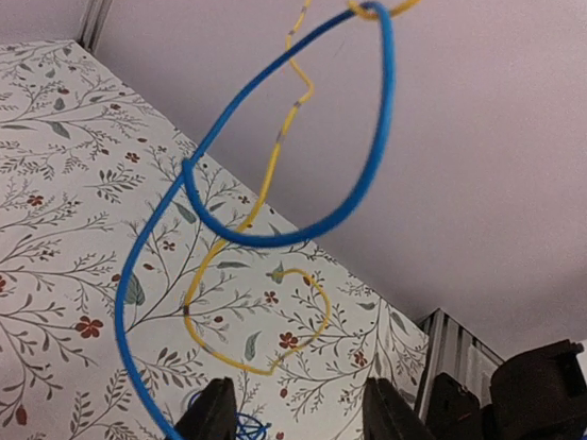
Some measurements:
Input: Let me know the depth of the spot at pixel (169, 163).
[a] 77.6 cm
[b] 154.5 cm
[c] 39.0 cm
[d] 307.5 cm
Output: [c] 39.0 cm
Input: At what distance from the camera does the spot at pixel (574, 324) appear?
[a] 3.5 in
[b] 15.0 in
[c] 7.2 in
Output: [b] 15.0 in
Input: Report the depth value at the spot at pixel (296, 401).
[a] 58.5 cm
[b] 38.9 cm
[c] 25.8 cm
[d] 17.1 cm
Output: [c] 25.8 cm
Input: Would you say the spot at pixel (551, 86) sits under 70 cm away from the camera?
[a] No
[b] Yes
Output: [b] Yes
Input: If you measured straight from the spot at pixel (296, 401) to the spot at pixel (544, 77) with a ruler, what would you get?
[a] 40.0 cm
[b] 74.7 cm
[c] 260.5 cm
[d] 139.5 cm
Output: [a] 40.0 cm
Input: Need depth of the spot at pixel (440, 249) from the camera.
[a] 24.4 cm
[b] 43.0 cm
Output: [b] 43.0 cm
